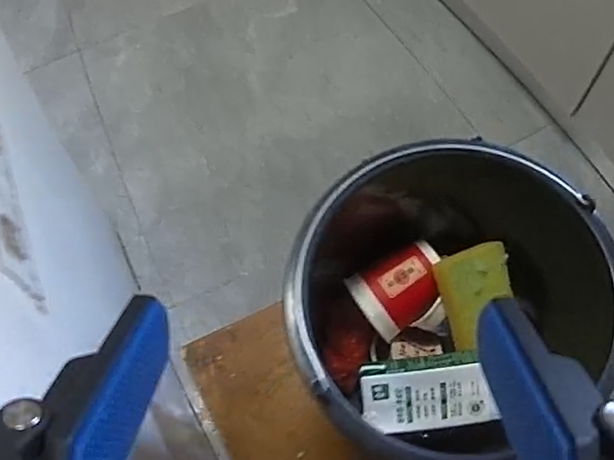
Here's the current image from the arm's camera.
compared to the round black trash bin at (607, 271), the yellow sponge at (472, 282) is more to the left in this shot.
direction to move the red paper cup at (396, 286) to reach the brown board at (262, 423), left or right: left
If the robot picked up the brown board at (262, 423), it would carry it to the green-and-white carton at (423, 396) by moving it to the right in the frame.
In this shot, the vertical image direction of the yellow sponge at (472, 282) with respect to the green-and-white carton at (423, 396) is up.
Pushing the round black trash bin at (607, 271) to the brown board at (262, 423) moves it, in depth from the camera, farther
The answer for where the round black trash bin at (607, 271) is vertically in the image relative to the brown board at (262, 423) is up.
